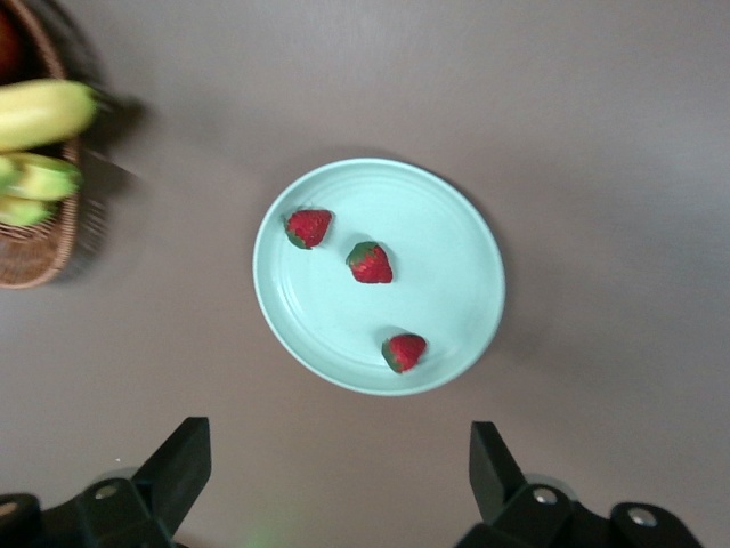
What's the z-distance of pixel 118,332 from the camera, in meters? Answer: Roughly 0.462 m.
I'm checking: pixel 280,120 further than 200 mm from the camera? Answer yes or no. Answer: yes
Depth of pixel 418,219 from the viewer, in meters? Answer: Maybe 0.338 m.
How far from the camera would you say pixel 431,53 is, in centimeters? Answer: The camera is 29.7 cm from pixel 431,53.
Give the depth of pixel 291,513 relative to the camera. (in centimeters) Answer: About 50.9 cm from the camera.
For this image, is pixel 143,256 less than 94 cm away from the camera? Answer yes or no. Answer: yes
